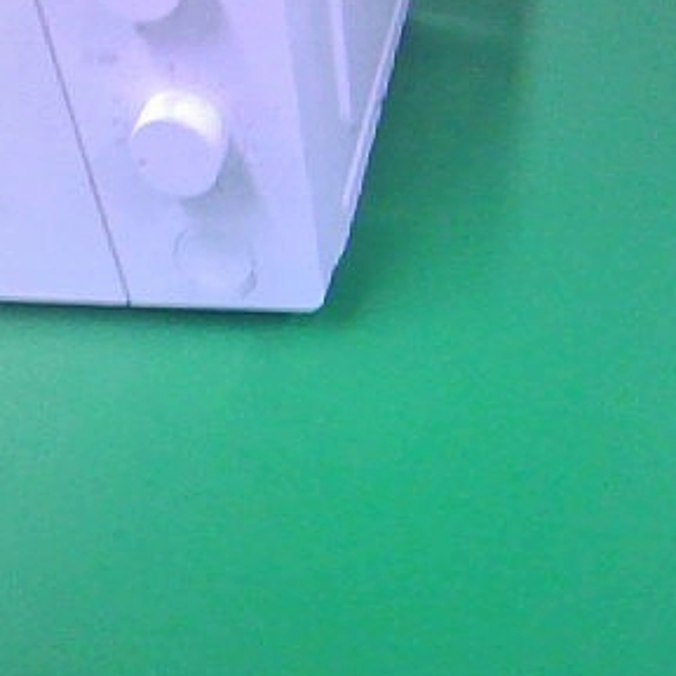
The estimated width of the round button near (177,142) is 35 mm.
